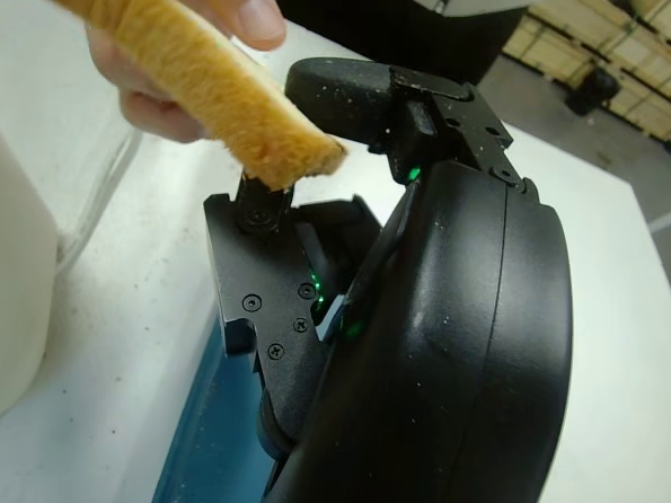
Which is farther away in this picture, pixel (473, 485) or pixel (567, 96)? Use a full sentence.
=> Between pixel (473, 485) and pixel (567, 96), the one lying at greater depth is pixel (567, 96).
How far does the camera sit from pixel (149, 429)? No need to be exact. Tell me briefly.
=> Pixel (149, 429) has a depth from the camera of 164 mm.
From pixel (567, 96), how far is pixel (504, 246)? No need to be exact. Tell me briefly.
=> Pixel (567, 96) and pixel (504, 246) sit about 2127 mm from each other.
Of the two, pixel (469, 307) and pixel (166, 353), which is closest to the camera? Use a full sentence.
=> Of pixel (469, 307) and pixel (166, 353), the shallower in depth is pixel (469, 307).
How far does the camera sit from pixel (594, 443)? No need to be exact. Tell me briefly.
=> Measured from the camera, pixel (594, 443) is 257 mm away.
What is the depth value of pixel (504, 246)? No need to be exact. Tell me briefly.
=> The scene depth at pixel (504, 246) is 68 mm.
